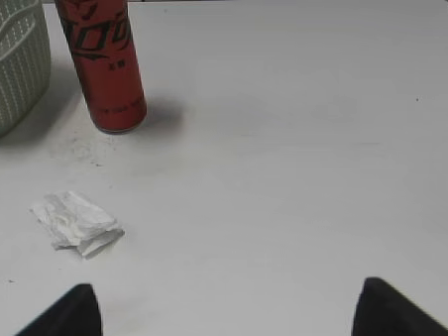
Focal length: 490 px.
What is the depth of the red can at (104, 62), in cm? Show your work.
Physical size ≈ 5.1 cm
Opposite edges: (76, 68), (136, 57)
Size in pixels = sqrt((136 - 76)^2 + (68 - 57)^2) = 61 px
Depth = focal length * physical size / size in pixels = 490 * 5.1 / 61 = 41.0 cm
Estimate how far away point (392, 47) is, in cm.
53.0
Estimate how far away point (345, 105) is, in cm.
47.3
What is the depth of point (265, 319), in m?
0.336
